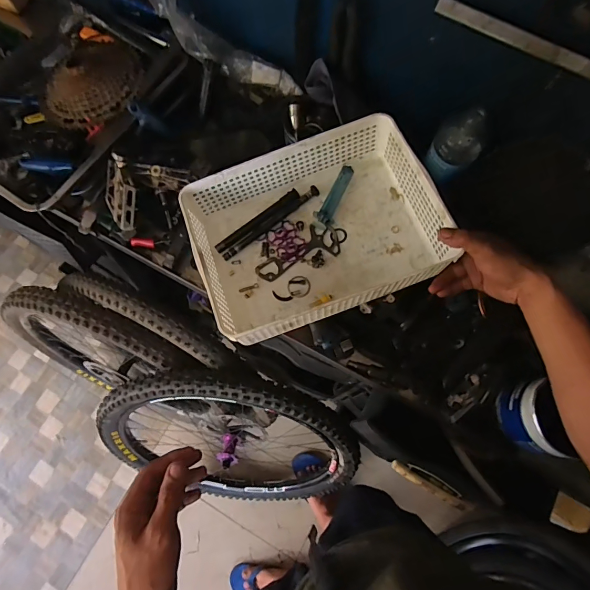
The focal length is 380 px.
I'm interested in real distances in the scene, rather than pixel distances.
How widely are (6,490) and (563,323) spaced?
1.62 meters

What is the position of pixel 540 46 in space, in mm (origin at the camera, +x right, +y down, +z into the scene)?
(292, -296, 455)

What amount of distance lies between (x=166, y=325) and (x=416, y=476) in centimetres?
54.3

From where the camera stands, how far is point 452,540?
3.593 ft

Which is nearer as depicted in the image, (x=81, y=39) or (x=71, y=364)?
(x=81, y=39)

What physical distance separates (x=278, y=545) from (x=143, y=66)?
1.35 metres

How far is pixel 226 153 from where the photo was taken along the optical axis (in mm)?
653

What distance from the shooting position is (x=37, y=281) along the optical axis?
148.3 cm

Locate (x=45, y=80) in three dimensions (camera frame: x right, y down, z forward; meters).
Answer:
(-0.457, -0.393, 0.691)

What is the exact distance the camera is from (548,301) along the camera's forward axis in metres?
0.44

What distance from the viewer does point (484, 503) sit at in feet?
2.00

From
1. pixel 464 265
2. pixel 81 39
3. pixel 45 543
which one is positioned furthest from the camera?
pixel 45 543

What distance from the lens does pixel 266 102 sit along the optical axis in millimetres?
683

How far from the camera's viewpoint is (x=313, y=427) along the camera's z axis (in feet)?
2.79

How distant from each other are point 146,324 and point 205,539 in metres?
0.87

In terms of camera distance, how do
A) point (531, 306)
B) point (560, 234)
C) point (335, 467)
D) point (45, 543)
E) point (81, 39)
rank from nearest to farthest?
point (531, 306) < point (560, 234) < point (81, 39) < point (335, 467) < point (45, 543)

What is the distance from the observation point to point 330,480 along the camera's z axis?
1.05m

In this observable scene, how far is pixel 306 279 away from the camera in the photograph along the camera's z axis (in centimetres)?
56.6

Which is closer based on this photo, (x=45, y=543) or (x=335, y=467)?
(x=335, y=467)

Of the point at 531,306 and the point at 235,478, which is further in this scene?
the point at 235,478

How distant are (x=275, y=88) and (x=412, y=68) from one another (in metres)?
0.24

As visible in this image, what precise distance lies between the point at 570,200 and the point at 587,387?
1.130ft

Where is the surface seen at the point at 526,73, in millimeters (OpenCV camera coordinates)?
(338, -323, 557)
